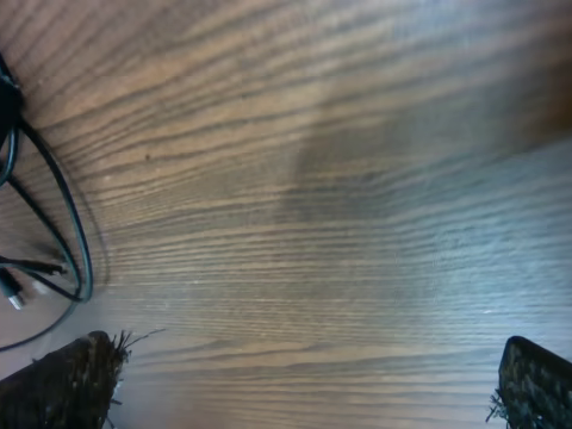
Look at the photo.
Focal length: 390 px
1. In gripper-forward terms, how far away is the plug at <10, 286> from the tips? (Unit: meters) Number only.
0.204
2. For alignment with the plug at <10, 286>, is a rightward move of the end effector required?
no
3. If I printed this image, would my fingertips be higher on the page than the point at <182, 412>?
yes
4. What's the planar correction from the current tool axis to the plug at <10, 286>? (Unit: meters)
left 0.268, down 0.127
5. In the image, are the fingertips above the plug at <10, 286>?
no
